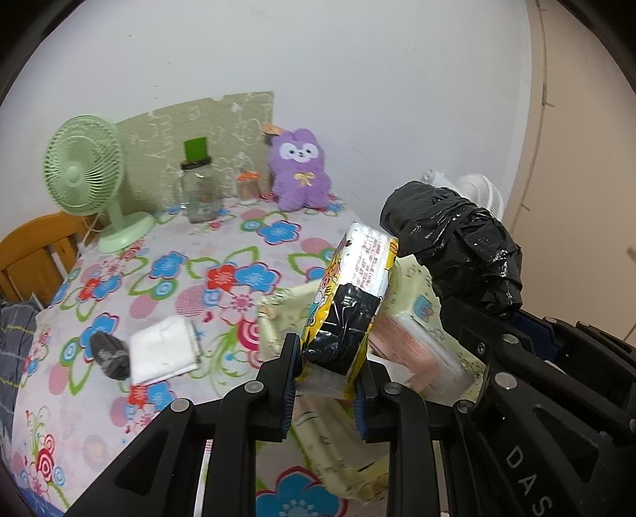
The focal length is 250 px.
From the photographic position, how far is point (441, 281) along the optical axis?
108 millimetres

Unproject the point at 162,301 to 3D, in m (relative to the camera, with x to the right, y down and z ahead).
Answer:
(-0.235, 0.035, 0.309)

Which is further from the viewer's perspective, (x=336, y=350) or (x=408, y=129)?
(x=408, y=129)

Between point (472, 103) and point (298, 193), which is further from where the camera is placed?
point (472, 103)

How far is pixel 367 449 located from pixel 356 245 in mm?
183

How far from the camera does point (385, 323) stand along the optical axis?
24.9cm

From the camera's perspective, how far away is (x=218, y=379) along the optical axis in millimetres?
229

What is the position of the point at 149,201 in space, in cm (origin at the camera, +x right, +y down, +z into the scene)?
(-47.8, -21.5, 53.8)

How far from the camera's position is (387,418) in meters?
0.07

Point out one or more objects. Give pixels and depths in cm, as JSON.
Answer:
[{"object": "cartoon-printed tissue pack", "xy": [349, 294], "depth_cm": 9.5}]

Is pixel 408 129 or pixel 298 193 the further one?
pixel 408 129

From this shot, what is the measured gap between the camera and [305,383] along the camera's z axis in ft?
0.29

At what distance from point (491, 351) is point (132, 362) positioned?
31.3cm

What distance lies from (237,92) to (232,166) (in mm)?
206

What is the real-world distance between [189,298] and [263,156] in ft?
1.44

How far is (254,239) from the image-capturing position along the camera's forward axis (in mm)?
444

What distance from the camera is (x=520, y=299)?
82 mm

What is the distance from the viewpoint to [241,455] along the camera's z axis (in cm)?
4.6
